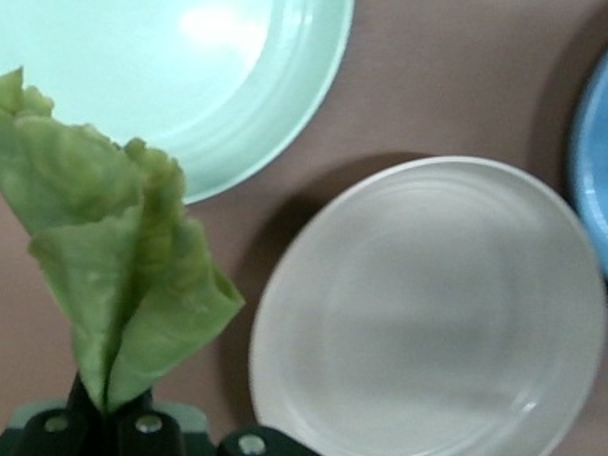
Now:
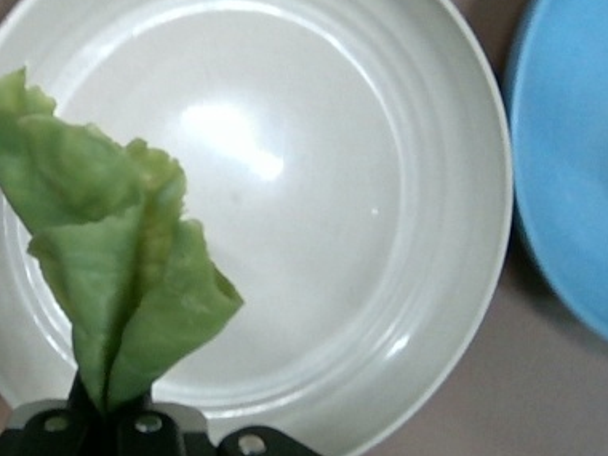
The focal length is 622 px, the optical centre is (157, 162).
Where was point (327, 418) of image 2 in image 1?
[509, 440]
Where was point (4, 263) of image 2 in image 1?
[289, 427]
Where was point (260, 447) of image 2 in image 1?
on the gripper
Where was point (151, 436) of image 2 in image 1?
on the gripper
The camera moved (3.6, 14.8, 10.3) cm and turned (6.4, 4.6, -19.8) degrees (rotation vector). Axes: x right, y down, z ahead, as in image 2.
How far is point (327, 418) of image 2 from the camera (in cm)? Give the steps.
In image 1: (509, 440)
Lens distortion: small
With the camera's turn undone = (509, 440) rotated by (-6.4, -4.6, 19.8) degrees = (339, 616)
Disparity in y = 616 - 418 = 198 px
Pixels from centre = 616 - 162 = 454 px
Depth = (focal length * move down - pixels from centre * move ahead) / disparity = (622 * 14.8 - 454 * 10.3) / 198 = (9205.6 - 4676.2) / 198 = 4529.4 / 198 = 22.9 cm
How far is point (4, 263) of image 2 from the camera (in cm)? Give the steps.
In image 1: (289, 427)
Lens distortion: small
With the camera's turn undone = (289, 427) rotated by (-6.4, -4.6, 19.8) degrees = (131, 532)
Disparity in y = 532 - 263 = 269 px
Pixels from centre = 532 - 162 = 370 px
Depth = (focal length * move down - pixels from centre * move ahead) / disparity = (622 * 14.8 - 370 * 10.3) / 269 = (9205.6 - 3811) / 269 = 5394.6 / 269 = 20.1 cm
